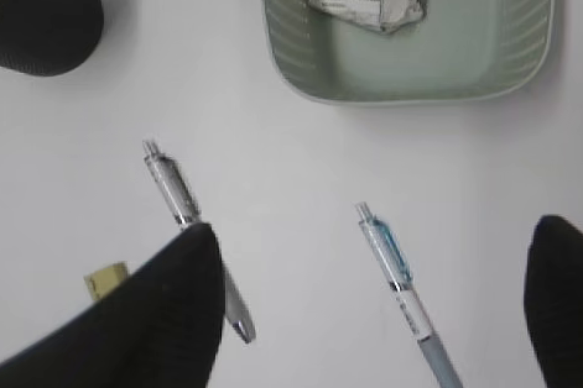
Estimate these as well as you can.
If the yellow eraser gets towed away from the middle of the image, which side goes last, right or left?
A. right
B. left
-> A. right
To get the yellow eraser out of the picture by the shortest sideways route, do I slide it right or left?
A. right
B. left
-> B. left
